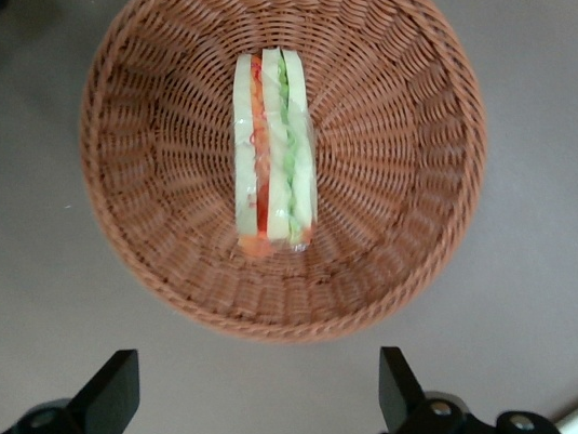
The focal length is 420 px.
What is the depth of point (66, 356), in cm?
40.2
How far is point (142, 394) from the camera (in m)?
0.410
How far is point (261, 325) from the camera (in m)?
0.332
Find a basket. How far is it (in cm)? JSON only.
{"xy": [401, 63], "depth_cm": 32.0}
